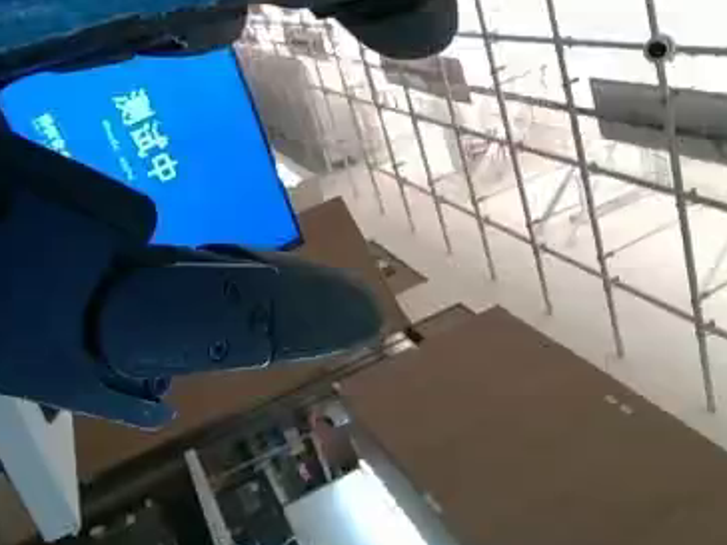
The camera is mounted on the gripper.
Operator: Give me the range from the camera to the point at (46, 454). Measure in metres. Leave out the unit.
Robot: 0.998
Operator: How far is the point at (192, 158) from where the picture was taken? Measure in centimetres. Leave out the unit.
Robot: 108.2
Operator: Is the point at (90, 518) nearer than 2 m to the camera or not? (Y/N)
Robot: N
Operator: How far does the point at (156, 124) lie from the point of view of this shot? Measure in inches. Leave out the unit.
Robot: 40.9
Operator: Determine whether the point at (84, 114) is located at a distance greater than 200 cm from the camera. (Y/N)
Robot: N
